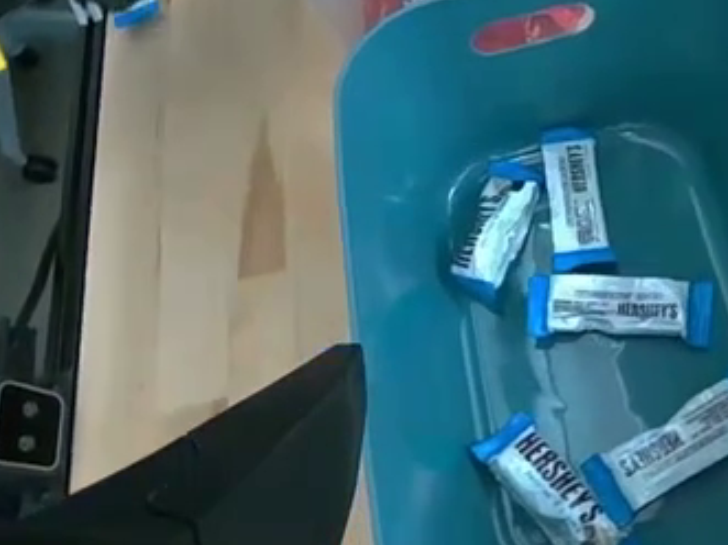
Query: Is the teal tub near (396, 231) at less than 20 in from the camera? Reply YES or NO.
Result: YES
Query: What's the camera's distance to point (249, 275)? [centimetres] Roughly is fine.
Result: About 45 cm
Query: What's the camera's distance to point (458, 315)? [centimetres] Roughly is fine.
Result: About 38 cm
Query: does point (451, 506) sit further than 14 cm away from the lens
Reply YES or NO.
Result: YES
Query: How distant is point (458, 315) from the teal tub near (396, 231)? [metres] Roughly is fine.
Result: About 0.06 m
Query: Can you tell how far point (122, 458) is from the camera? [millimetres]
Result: About 428 mm
